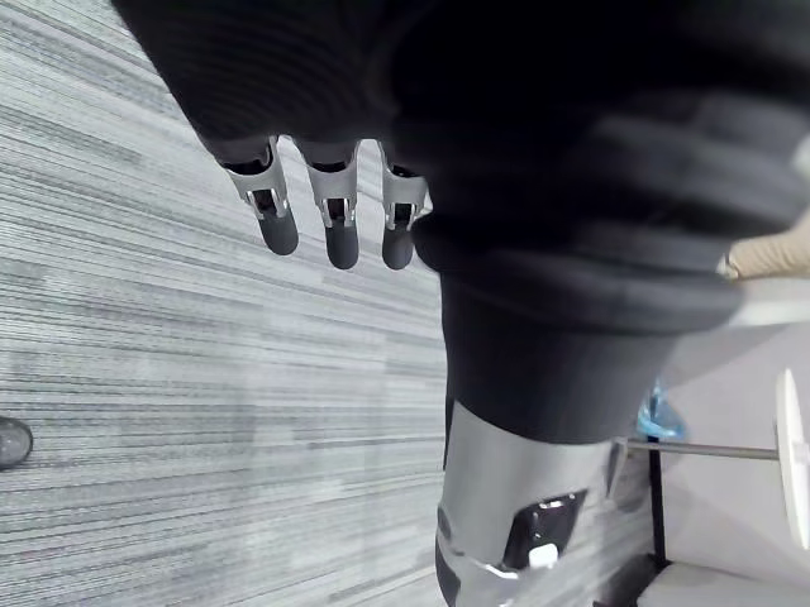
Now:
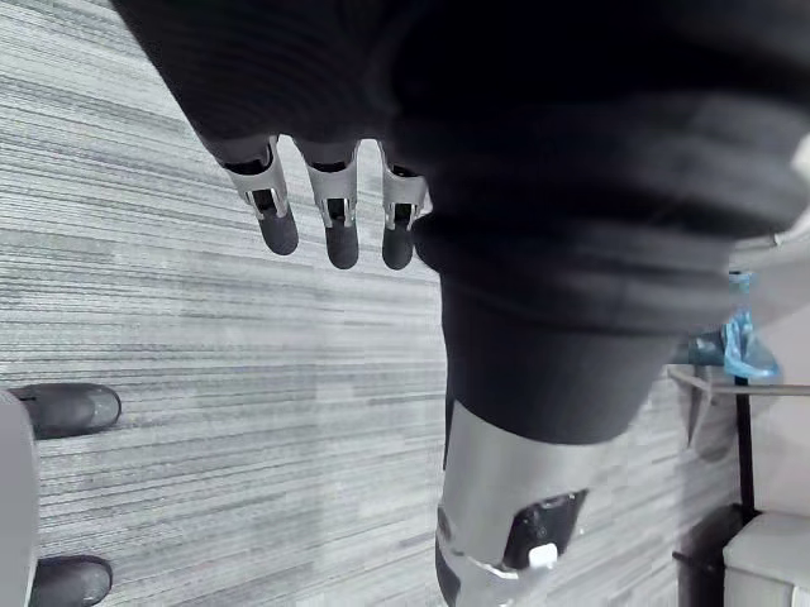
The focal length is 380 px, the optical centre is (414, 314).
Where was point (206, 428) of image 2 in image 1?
[127, 470]
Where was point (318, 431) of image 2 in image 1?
[251, 476]
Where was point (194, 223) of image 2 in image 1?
[140, 253]
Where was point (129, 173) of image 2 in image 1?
[74, 198]
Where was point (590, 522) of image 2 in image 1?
hidden
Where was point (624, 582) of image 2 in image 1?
out of view
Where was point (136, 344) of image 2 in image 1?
[58, 377]
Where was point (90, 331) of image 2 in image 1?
[8, 361]
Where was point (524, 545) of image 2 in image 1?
on the gripper
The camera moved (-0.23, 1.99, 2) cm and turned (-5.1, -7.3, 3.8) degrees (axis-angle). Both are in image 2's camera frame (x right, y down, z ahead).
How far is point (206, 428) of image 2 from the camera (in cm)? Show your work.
Same point in image 1: (127, 470)
Lens distortion: small
With the camera's turn undone = (127, 470) rotated by (5.1, 7.3, -3.8) degrees = (212, 436)
Disparity in y = 436 - 428 = 8 px, too small to triangulate
Depth by eye ≈ 53.9 cm
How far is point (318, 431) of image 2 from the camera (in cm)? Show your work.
Same point in image 1: (251, 476)
Lens distortion: small
With the camera's turn undone = (251, 476) rotated by (5.1, 7.3, -3.8) degrees = (319, 440)
Disparity in y = 440 - 431 = 9 px, too small to triangulate
Depth by eye ≈ 63.8 cm
